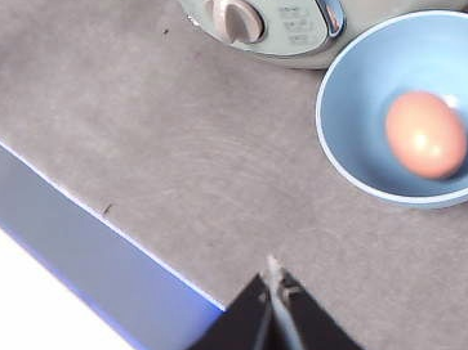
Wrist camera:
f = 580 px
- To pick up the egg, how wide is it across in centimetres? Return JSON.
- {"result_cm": 4.5}
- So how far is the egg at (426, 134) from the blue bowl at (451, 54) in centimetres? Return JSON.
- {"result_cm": 5.8}
